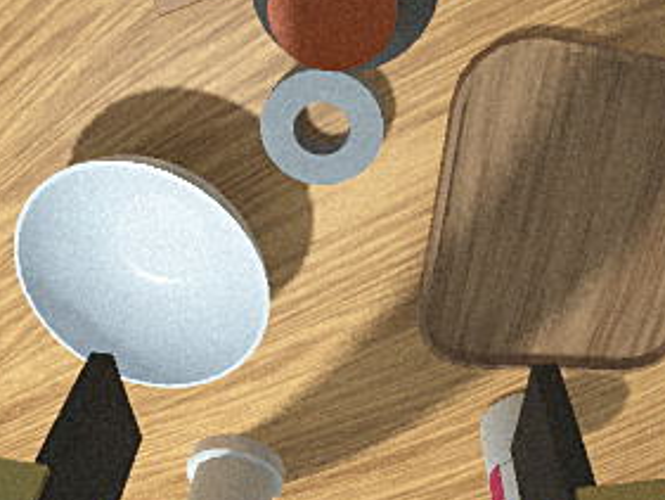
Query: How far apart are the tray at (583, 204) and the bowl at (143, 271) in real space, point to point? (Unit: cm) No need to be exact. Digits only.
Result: 30
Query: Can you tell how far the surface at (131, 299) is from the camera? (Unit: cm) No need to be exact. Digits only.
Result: 41
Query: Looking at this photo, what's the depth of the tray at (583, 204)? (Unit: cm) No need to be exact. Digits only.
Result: 36
